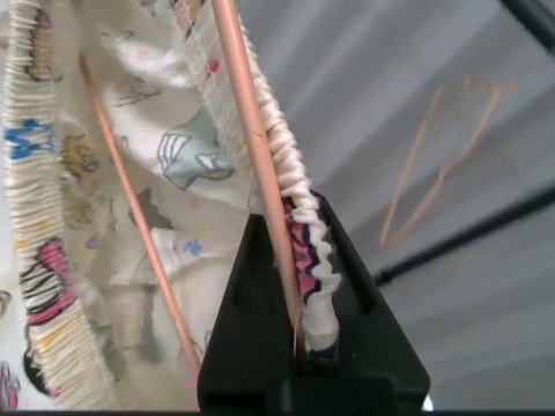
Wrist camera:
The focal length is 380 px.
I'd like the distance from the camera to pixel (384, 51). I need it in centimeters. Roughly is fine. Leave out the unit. 104
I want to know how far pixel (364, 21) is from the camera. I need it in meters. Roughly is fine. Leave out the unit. 1.04
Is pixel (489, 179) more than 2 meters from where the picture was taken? Nope.
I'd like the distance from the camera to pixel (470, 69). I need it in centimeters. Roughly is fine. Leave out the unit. 93
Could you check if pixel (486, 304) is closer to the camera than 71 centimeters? Nope.
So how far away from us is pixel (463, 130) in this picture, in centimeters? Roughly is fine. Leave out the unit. 99
